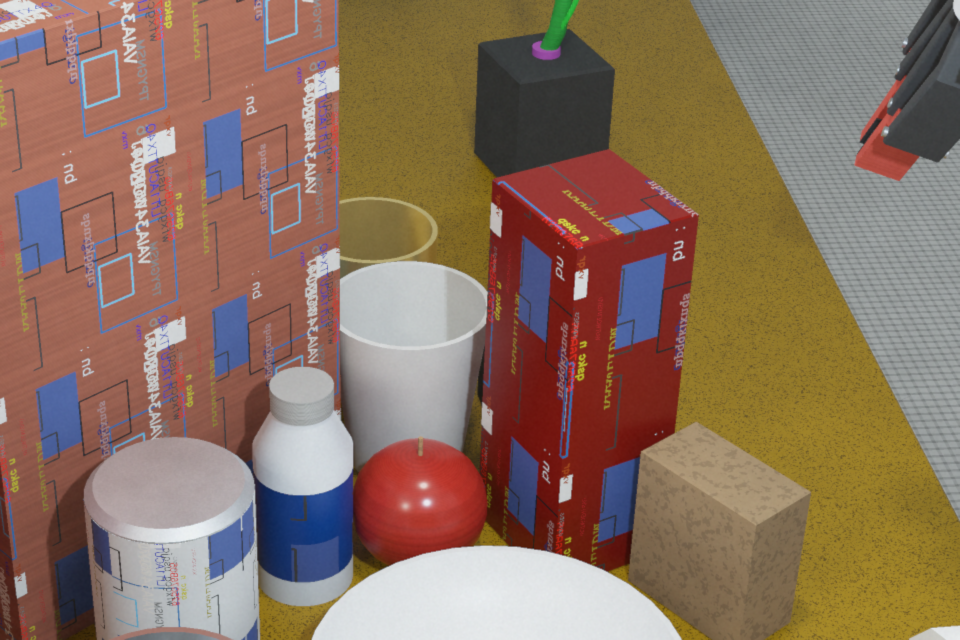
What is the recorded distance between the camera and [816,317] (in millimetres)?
1177

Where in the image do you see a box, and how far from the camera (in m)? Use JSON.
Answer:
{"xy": [580, 350], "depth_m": 0.876}

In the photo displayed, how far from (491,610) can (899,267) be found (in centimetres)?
182.0

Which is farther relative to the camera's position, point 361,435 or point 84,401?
point 361,435

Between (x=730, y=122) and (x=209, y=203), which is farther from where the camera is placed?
(x=730, y=122)

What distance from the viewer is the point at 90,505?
32.45 inches

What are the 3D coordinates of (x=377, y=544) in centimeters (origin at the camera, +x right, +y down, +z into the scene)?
(-5.0, 11.0, 93.4)

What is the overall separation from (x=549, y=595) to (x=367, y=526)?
9.5 cm

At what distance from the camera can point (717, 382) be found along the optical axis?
43.83 inches

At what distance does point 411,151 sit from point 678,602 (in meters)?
0.50

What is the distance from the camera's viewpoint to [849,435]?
1.07m

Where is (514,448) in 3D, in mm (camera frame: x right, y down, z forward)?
(17, 64, 946)

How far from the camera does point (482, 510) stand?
3.096 feet

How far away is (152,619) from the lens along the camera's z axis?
83.1cm

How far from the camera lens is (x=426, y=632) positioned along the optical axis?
0.91 metres

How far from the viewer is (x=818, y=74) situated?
124.02 inches

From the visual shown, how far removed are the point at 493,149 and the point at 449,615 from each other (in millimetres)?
472

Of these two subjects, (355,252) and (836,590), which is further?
(355,252)

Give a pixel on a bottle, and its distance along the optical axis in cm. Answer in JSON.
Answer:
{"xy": [303, 492], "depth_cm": 89.8}
